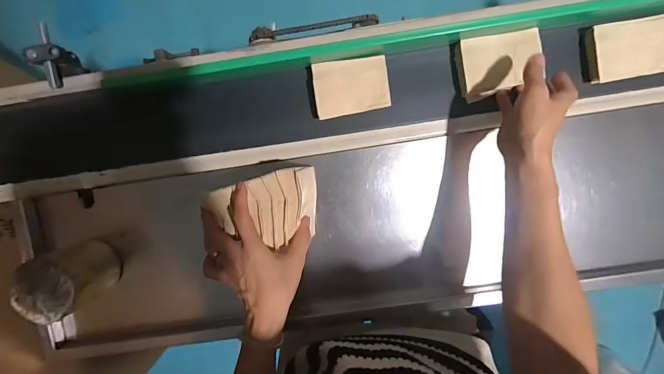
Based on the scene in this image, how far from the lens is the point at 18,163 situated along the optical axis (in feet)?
1.689

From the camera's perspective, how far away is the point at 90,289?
449 millimetres

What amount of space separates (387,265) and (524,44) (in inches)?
13.96

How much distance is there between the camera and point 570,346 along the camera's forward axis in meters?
0.335

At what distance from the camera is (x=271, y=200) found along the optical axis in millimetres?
435

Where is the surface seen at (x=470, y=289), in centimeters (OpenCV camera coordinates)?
(20.9, 15.5, 52.5)

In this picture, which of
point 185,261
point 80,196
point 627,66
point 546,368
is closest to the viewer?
point 546,368

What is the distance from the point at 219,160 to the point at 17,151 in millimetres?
293

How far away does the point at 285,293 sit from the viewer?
1.272 feet

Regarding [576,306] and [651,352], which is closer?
[576,306]

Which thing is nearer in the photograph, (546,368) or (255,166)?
(546,368)

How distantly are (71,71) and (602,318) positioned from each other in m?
1.912

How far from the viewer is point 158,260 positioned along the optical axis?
1.928 feet

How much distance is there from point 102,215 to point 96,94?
178 millimetres

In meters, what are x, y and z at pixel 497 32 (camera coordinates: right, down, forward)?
(0.226, -0.211, 0.467)

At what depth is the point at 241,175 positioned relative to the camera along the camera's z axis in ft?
1.666

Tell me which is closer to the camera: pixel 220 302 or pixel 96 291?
pixel 96 291

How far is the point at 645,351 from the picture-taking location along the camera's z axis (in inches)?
53.95

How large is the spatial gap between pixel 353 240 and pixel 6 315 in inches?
19.06

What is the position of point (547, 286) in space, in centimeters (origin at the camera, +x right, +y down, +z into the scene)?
(22.0, 10.1, 35.5)

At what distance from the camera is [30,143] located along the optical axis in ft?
1.565

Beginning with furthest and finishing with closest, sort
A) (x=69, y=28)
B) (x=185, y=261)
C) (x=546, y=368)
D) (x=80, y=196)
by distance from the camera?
(x=69, y=28) > (x=185, y=261) > (x=80, y=196) > (x=546, y=368)

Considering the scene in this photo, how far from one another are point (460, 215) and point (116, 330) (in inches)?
22.92
